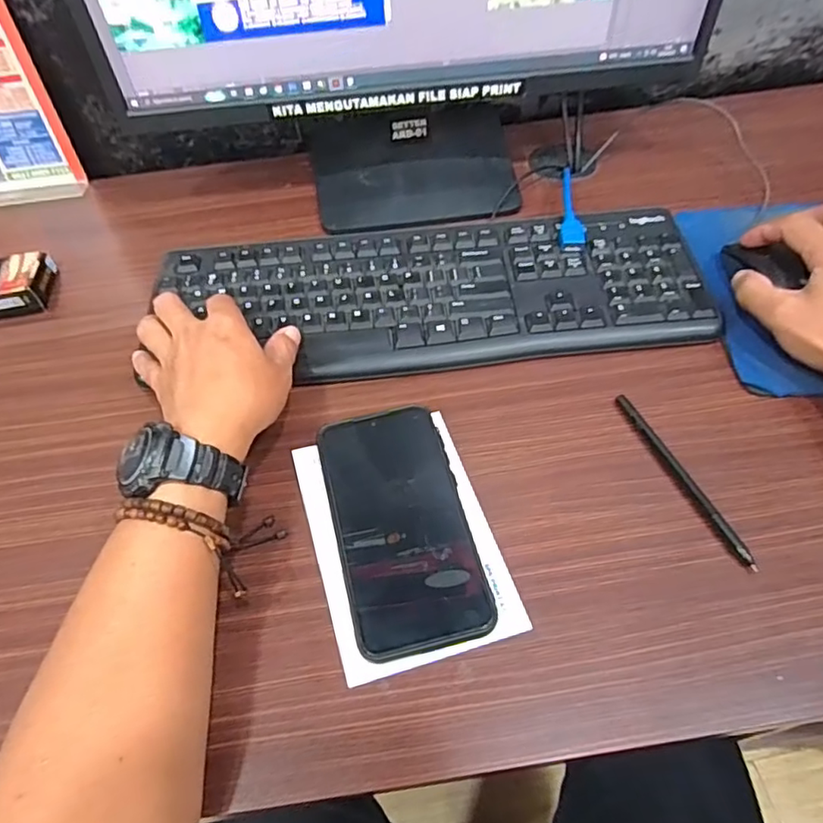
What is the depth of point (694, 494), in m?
0.37
